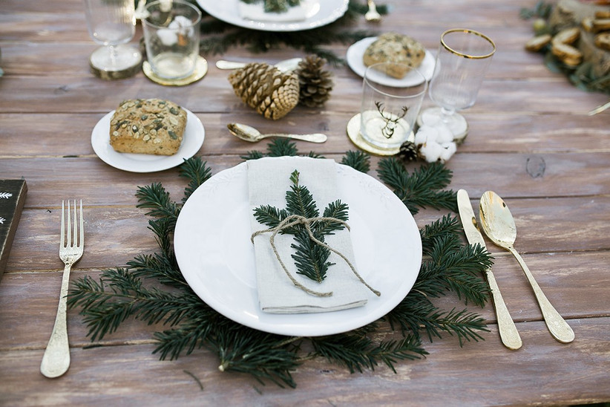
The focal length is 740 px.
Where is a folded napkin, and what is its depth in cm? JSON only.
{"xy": [266, 260], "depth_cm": 74.6}
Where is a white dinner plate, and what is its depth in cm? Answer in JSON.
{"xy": [234, 252], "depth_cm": 76.3}
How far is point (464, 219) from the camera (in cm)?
87.2
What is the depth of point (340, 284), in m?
0.729
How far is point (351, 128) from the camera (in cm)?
100.5
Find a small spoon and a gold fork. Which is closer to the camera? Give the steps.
Small spoon: pixel (505, 240), depth ~ 85.7 cm
Gold fork: pixel (59, 329), depth ~ 71.0 cm
Comparison: 71.0 < 85.7
Answer: gold fork
